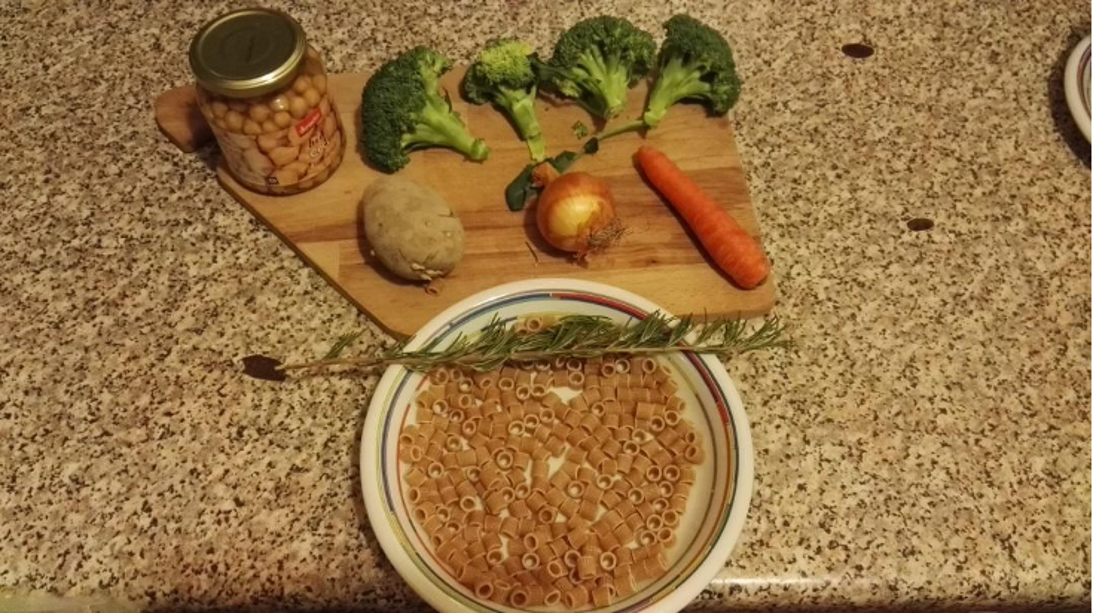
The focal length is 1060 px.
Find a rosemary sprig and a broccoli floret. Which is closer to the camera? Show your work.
Rosemary sprig: pixel (571, 342), depth ≈ 64.7 cm
Broccoli floret: pixel (412, 112), depth ≈ 73.3 cm
Comparison: 64.7 < 73.3
Closer: rosemary sprig
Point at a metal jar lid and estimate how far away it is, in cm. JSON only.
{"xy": [247, 52], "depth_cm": 66.1}
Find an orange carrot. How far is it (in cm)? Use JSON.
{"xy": [707, 219], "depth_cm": 70.8}
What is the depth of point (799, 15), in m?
0.863
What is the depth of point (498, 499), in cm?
62.6
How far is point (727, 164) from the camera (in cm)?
75.7
